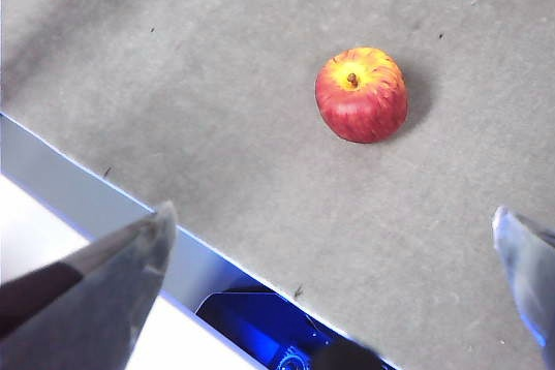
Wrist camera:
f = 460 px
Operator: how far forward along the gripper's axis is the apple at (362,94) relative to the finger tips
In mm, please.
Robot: 207 millimetres forward.
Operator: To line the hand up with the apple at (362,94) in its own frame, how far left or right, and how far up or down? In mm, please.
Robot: 17 millimetres right / 25 millimetres down.
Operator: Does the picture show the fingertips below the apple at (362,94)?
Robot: Yep.
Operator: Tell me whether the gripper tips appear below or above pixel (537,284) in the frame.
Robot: Above.
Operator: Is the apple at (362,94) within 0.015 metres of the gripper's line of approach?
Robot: Nope.
